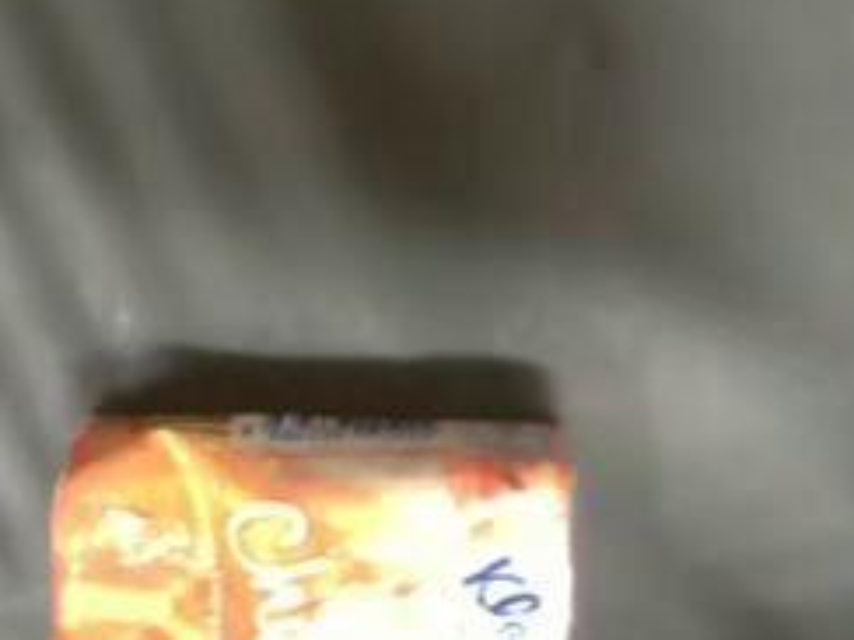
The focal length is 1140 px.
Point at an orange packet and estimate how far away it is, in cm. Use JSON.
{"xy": [306, 561], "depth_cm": 15.7}
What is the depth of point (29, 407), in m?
0.179
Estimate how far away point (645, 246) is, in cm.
16.8
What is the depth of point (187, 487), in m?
0.158
